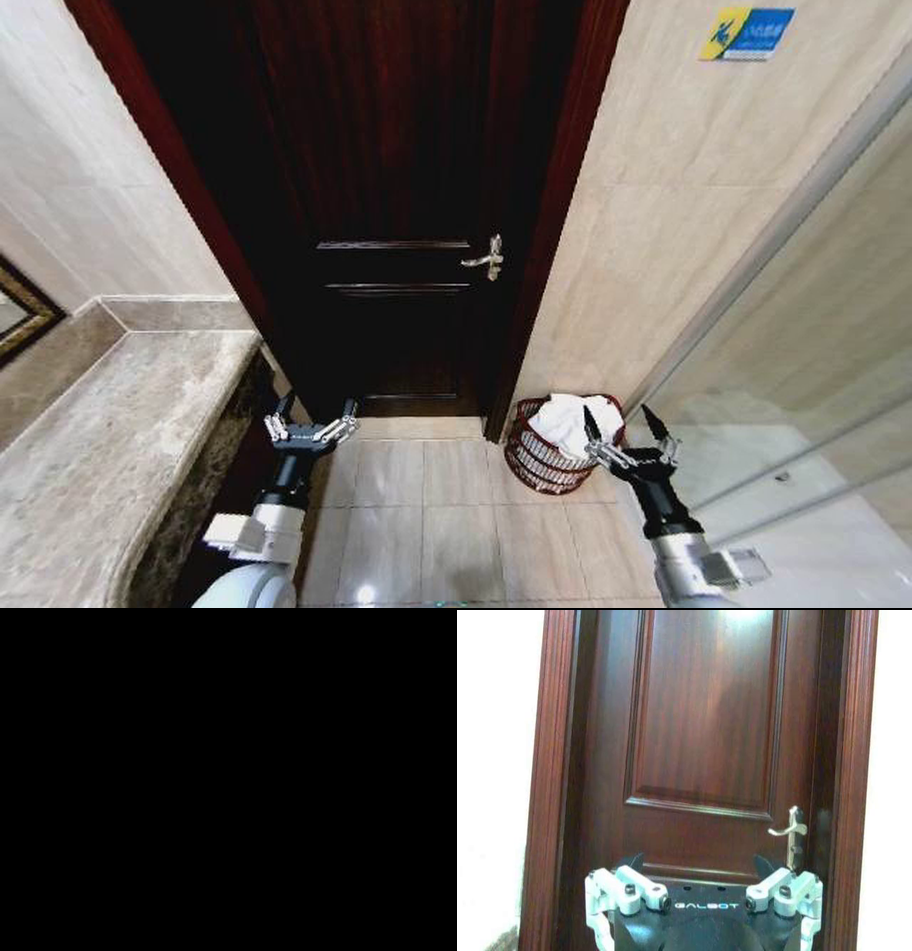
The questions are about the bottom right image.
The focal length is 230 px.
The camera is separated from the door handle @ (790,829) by 0.675 meters.
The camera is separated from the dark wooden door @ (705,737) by 0.680 meters.
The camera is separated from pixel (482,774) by 0.530 meters.
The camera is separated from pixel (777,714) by 0.700 meters.
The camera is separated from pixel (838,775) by 0.607 meters.
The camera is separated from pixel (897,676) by 0.632 meters.
